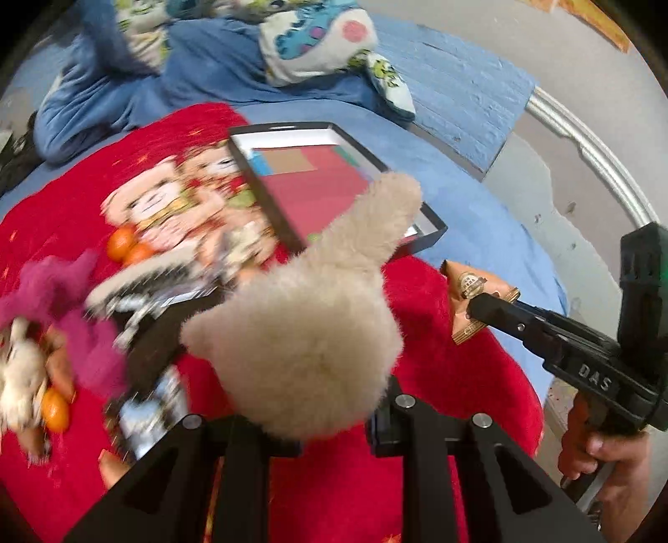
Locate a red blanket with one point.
(439, 376)
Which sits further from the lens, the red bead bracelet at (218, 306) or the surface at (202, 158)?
No red bead bracelet in this image
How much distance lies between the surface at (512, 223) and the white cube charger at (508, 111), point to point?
Can't see any white cube charger
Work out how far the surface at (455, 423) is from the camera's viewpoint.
Approx. 0.069 m
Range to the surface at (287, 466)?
Approx. 0.157 m
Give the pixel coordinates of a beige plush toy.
(309, 342)
